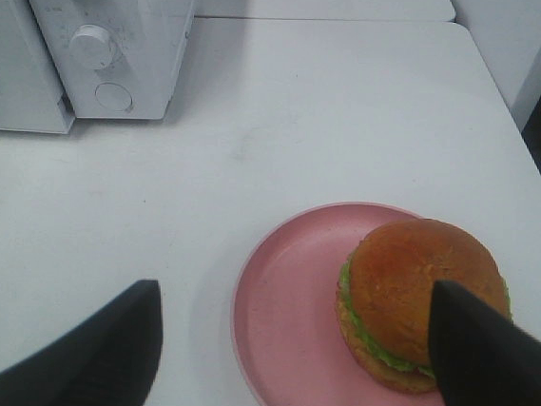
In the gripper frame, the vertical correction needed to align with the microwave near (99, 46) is 3.8 cm up.
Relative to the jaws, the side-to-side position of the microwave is 17.2 cm left.
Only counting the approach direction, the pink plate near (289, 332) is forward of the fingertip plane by 20.4 cm.
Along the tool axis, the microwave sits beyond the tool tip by 35.1 cm.
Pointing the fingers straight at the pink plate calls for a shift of 0.3 cm left and 16.4 cm down.
